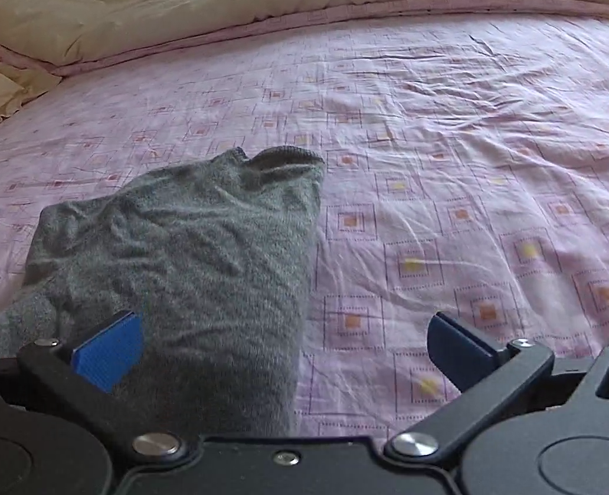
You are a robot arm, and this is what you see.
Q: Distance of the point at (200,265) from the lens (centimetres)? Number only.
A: 25.0
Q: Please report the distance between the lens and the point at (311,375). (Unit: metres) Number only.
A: 0.236
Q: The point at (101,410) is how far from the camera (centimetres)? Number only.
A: 6.4
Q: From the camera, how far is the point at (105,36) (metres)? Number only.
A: 0.828
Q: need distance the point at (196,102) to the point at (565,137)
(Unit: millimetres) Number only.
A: 454
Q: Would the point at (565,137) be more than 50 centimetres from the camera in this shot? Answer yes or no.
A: no
